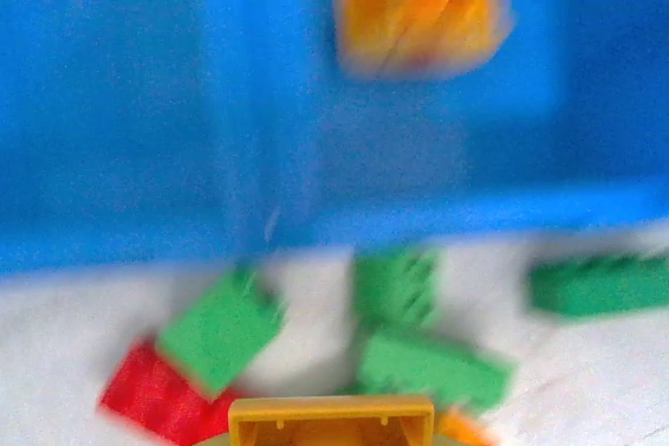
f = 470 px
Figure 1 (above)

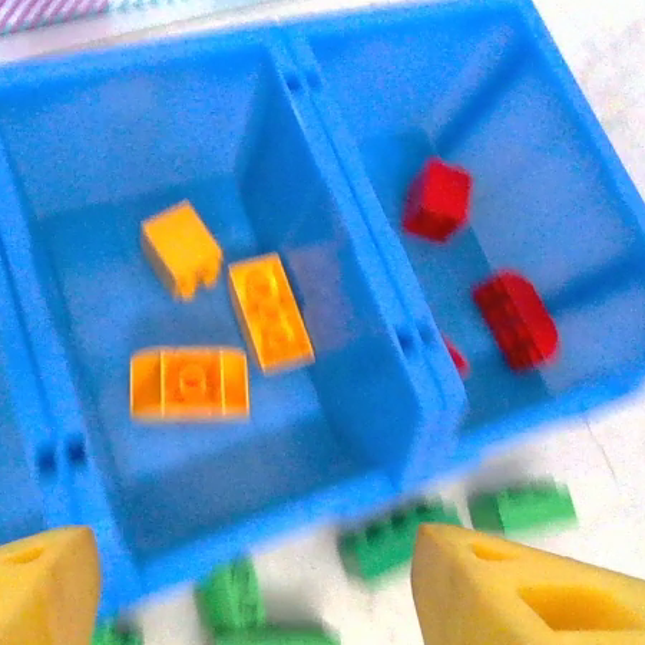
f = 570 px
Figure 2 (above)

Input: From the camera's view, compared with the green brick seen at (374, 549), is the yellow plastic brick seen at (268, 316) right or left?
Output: left
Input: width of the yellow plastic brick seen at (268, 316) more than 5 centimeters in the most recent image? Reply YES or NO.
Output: NO.
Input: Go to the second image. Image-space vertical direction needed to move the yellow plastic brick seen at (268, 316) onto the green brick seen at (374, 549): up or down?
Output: down
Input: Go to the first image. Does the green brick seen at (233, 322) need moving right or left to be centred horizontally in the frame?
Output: right
